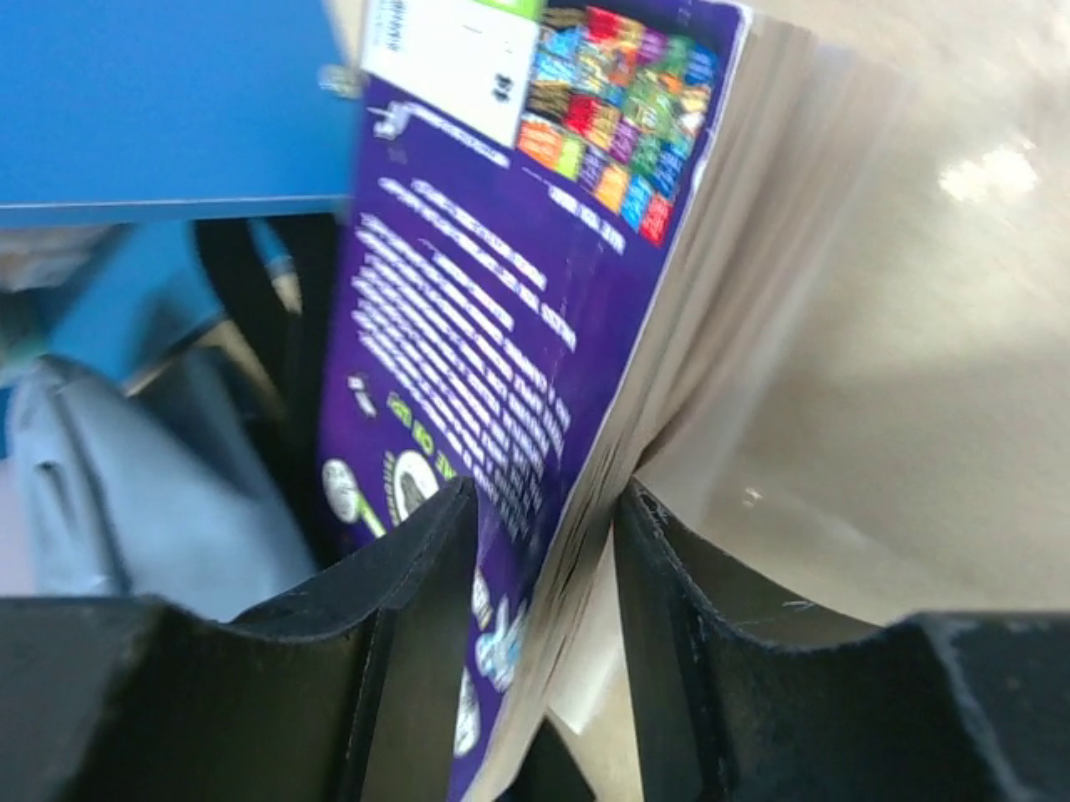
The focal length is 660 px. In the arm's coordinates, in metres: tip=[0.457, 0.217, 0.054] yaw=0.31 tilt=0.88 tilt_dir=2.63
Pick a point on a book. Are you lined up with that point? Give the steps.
Book: pixel (604, 191)
Going straight down, the gripper lands at: (542, 490)
Gap right in the image ≈ 0.018 m
Gap up in the image ≈ 0.063 m
Image right, in the arm's axes = (cos(yaw), sin(yaw)) = (cos(0.31), sin(0.31)) = (0.952, 0.305)
Image up, in the arm's axes = (-sin(yaw), cos(yaw)) = (-0.305, 0.952)
Move = gap right * image right + gap up * image up = 0.018 * (0.952, 0.305) + 0.063 * (-0.305, 0.952) = (-0.002, 0.065) m
Target = tip + move = (0.457, 0.217) + (-0.002, 0.065) = (0.455, 0.282) m
Length of the move = sqrt((-0.002)^2 + 0.065^2) = 0.065 m
Lined up (within 0.02 m)? 0.065 >= 0.02, so no
